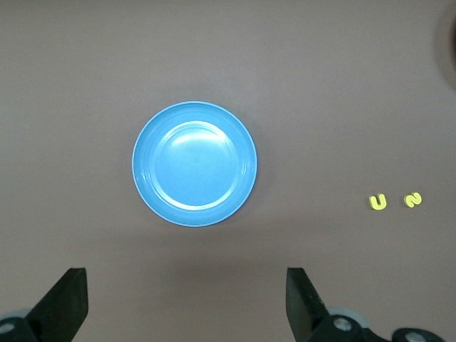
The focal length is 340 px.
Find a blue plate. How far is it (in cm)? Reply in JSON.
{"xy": [193, 152], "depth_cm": 55.1}
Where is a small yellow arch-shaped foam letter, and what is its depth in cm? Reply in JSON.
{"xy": [376, 204], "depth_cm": 54.2}
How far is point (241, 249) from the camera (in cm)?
55.2
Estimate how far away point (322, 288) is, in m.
0.545
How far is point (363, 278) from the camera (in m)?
0.544
